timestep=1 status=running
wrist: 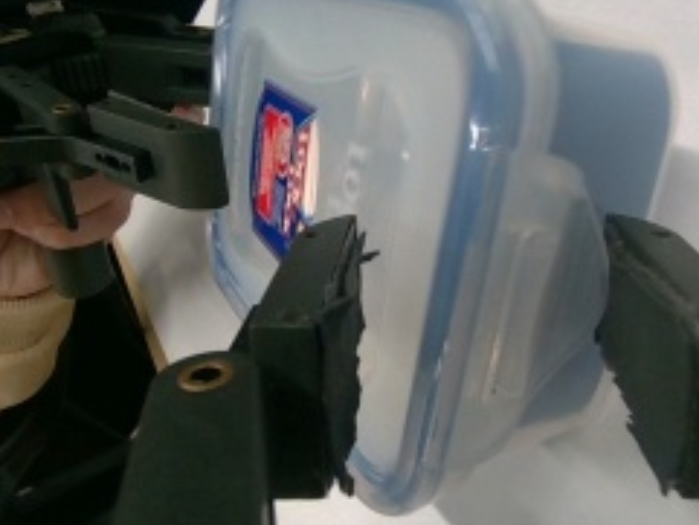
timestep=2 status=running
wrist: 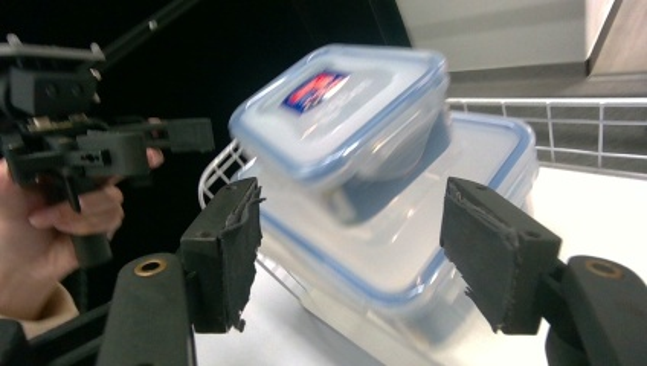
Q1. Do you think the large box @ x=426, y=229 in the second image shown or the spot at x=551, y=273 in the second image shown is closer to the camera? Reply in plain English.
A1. It looks like the spot at x=551, y=273 in the second image shown is nearer.

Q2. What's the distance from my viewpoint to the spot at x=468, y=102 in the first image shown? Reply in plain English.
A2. 3.1 inches from the camera.

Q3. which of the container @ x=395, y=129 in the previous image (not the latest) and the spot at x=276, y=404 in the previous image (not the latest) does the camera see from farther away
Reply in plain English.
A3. The container @ x=395, y=129 in the previous image (not the latest), I'd say.

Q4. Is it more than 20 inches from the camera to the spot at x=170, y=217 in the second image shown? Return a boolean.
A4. true

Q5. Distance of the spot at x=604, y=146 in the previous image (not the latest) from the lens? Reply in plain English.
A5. That's 3.6 inches.

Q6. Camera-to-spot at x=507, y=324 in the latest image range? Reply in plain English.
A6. Close to 2.9 inches.

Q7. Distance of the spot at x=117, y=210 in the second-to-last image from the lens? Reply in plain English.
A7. 10.4 inches from the camera.

